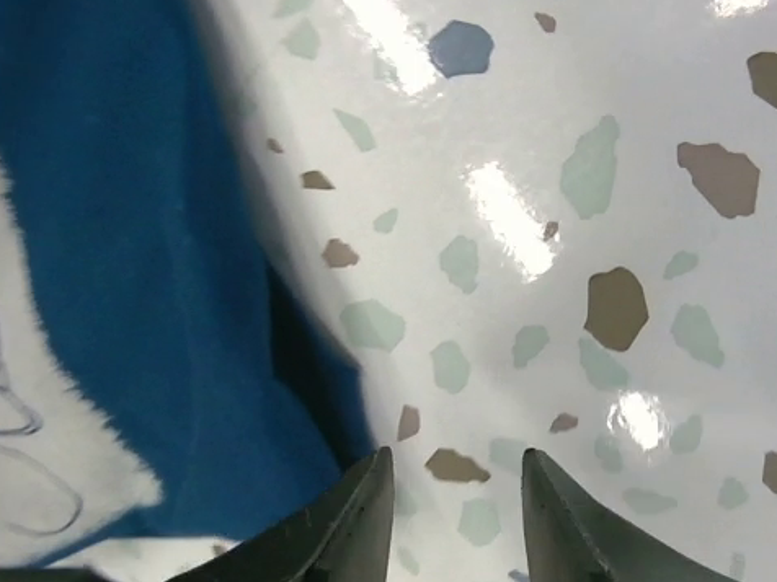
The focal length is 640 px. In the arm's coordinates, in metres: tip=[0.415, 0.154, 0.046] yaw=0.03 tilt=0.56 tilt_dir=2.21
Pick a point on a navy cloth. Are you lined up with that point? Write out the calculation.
Navy cloth: at (80, 82)
Where the gripper would land: (501, 399)
Gap right in the picture ≈ -0.101 m
Gap up in the picture ≈ 0.081 m
Picture right, in the arm's axes = (cos(yaw), sin(yaw)) = (cos(0.03), sin(0.03)) = (1.000, 0.030)
Picture up, in the arm's axes = (-sin(yaw), cos(yaw)) = (-0.030, 1.000)
Move = gap right × picture right + gap up × picture up = -0.101 × (1.000, 0.030) + 0.081 × (-0.030, 1.000) = (-0.103, 0.078) m
New position = tip + move = (0.415, 0.154) + (-0.103, 0.078) = (0.312, 0.232) m
Distance to move = √((-0.103)² + 0.078²) = 0.129 m
Lined up (within 0.02 m)? 0.129 ≥ 0.02, so no
